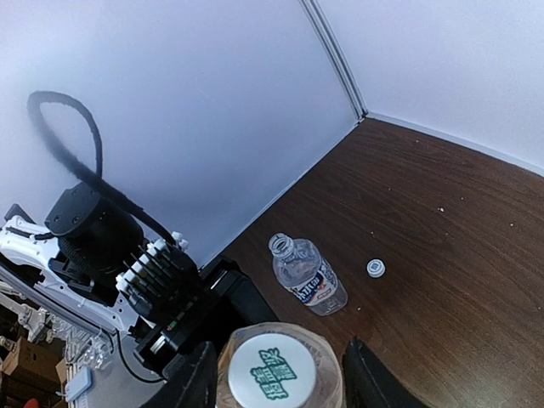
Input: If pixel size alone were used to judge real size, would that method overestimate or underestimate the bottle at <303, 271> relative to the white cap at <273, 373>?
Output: Underestimate.
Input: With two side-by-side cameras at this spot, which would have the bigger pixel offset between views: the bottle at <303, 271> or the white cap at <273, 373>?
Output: The white cap.
